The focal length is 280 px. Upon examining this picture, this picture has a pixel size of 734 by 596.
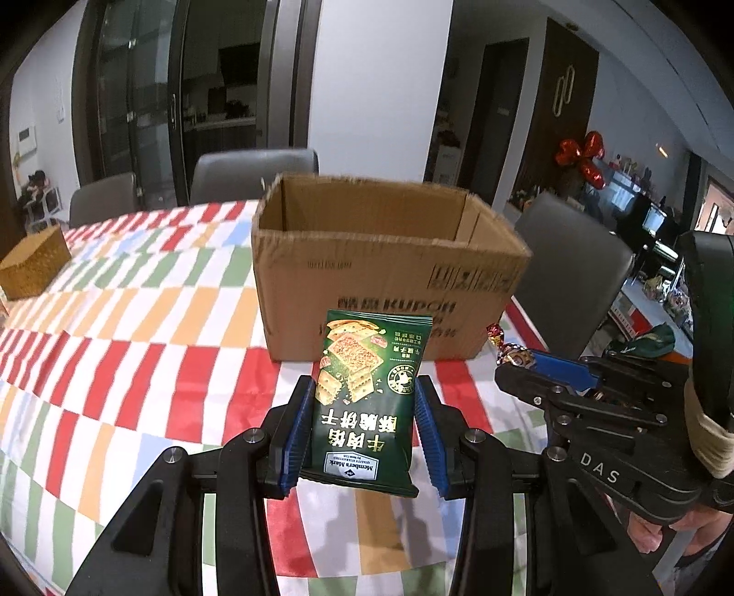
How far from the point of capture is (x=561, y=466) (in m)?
0.056

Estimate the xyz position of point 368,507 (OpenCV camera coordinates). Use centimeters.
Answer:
(0.4, 15.6, 18.7)

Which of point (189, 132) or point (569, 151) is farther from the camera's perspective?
point (189, 132)

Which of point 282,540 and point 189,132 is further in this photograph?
point 189,132

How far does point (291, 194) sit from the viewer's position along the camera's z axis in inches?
11.70

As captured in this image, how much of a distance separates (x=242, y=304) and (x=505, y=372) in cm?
31.1

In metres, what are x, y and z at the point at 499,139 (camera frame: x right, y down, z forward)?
(1.397, -1.771, 2.257)

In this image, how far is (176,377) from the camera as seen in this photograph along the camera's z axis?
24.8 centimetres

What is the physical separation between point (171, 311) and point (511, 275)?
40.0cm

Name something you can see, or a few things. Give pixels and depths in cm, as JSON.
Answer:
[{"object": "open brown cardboard box", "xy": [367, 274], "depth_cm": 21.0}]

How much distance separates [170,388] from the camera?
0.237 m

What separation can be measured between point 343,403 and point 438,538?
17.0cm

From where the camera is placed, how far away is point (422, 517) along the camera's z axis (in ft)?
0.594

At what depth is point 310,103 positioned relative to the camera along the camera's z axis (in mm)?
1016

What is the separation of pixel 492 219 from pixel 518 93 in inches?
106.76

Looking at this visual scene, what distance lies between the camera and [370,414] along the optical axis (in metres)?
0.108

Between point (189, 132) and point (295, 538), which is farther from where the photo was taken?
point (189, 132)

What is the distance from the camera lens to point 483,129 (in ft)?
8.525
